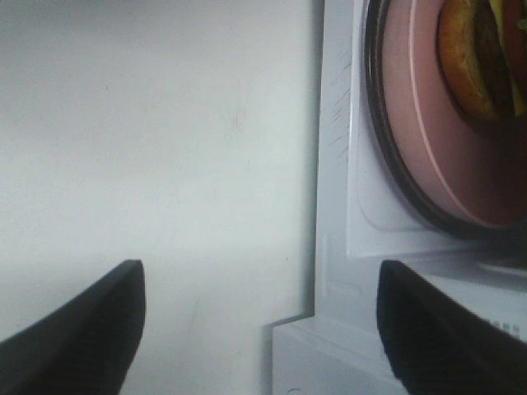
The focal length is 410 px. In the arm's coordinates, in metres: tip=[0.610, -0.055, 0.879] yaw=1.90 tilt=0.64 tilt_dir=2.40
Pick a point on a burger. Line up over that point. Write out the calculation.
Burger: pixel (482, 58)
Going straight down, the gripper lands at: (130, 223)
Error right in the picture ≈ 0.202 m
Error up in the picture ≈ 0.102 m
Picture right, in the arm's axes = (cos(yaw), sin(yaw)) = (cos(1.90), sin(1.90)) = (-0.323, 0.946)
Picture up, in the arm's axes = (-sin(yaw), cos(yaw)) = (-0.946, -0.323)
Move = error right · picture right + error up · picture up = 0.202 · (-0.323, 0.946) + 0.102 · (-0.946, -0.323) = (-0.162, 0.158) m
Target = tip + move = (0.610, -0.055) + (-0.162, 0.158) = (0.448, 0.103) m
Distance to move = √((-0.162)² + 0.158²) = 0.226 m
Lined up before moving (within 0.02 m)? 0.226 ≥ 0.02, so no
